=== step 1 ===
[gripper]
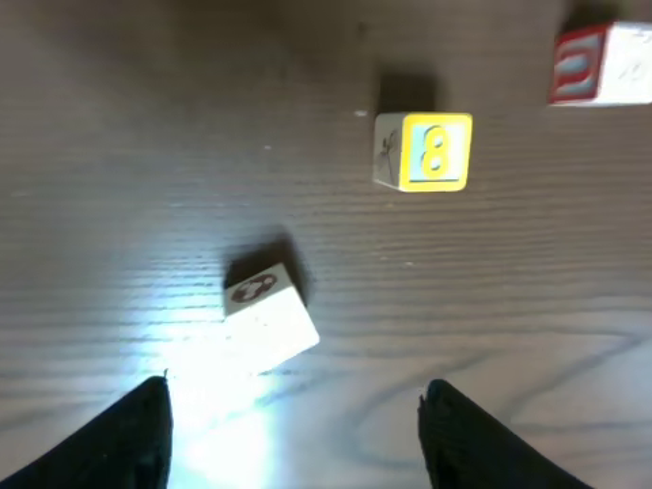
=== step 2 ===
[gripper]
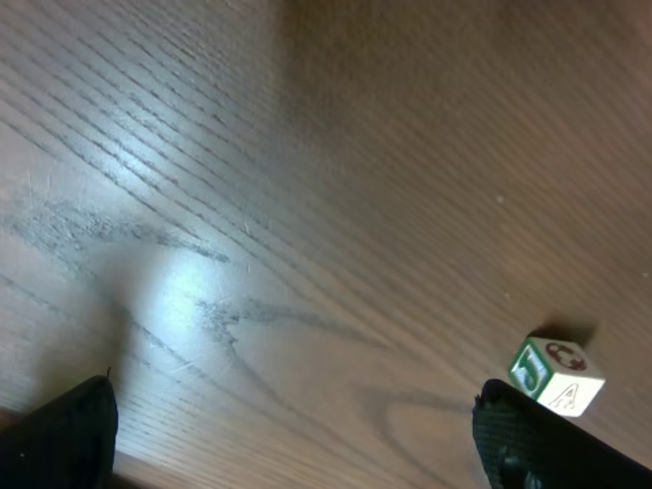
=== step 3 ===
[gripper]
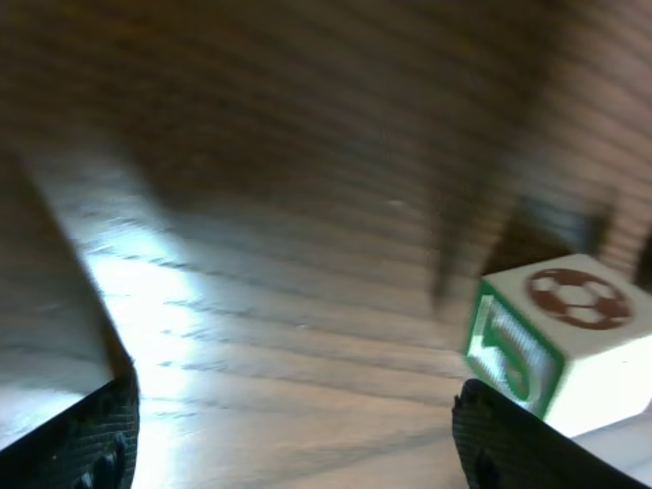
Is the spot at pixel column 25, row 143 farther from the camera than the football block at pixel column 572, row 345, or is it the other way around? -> football block at pixel column 572, row 345
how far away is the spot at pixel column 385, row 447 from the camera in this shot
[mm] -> 138
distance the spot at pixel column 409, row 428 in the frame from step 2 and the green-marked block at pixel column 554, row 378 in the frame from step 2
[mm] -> 98
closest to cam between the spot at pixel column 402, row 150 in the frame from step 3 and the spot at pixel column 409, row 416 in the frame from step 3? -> spot at pixel column 402, row 150 in the frame from step 3
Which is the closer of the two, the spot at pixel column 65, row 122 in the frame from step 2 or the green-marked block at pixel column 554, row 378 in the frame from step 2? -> spot at pixel column 65, row 122 in the frame from step 2
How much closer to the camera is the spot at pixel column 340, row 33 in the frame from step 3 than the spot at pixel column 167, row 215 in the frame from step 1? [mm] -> 118
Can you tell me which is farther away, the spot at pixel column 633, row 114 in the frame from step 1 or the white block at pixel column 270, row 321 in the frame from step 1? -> spot at pixel column 633, row 114 in the frame from step 1
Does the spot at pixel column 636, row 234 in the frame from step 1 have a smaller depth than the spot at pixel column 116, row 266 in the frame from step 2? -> no
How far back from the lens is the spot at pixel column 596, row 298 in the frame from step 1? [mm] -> 263
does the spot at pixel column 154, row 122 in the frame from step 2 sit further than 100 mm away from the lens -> yes
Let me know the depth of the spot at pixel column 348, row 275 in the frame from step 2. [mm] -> 227
